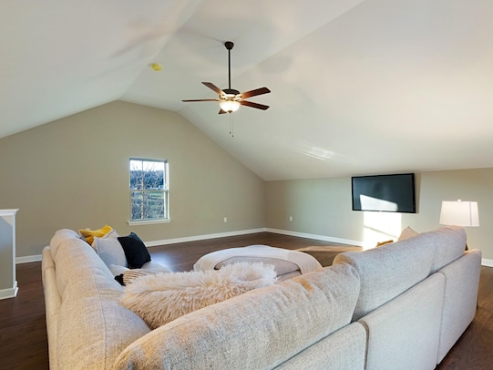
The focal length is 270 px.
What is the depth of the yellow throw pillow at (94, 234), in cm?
280.3
